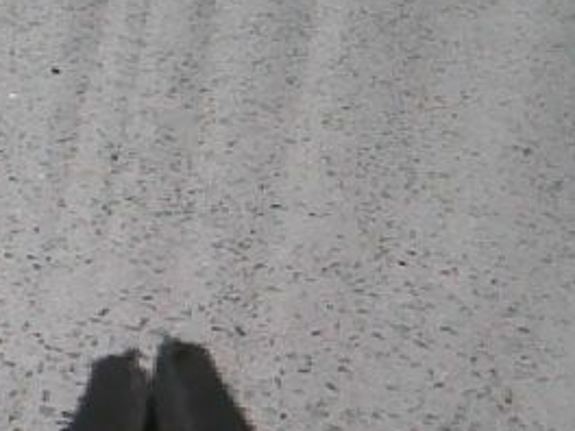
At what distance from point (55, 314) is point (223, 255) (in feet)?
0.163

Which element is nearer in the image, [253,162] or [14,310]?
[14,310]

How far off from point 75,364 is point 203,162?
9.9 cm

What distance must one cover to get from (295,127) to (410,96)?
0.054 meters

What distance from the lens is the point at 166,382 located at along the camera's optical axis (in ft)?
0.340

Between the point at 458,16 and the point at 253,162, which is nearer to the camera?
the point at 253,162

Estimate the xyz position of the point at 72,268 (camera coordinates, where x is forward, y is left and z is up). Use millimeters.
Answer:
(258, 52, -13)

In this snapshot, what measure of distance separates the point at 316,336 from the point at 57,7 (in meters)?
0.205

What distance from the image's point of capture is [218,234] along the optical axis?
282mm

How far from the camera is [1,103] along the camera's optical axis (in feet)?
1.062

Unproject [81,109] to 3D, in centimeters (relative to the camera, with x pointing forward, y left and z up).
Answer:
(32.9, 6.4, 3.3)

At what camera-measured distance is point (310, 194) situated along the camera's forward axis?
1.009 feet

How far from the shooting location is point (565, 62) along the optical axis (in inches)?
16.81

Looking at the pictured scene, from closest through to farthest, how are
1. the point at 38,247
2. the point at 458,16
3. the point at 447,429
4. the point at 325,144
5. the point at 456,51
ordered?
1. the point at 447,429
2. the point at 38,247
3. the point at 325,144
4. the point at 456,51
5. the point at 458,16

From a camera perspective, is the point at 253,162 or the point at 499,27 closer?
the point at 253,162

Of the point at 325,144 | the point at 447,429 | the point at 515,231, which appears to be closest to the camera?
the point at 447,429

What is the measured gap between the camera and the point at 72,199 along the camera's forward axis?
0.284m

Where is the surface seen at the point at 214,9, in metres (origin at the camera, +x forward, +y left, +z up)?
(0.420, 0.029, 0.082)

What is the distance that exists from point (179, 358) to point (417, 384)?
0.462 feet

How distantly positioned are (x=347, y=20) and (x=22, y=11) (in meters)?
0.131

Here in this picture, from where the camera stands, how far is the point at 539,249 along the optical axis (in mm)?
303

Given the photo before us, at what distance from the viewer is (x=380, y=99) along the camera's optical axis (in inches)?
14.58

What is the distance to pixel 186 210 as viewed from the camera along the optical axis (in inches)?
11.40
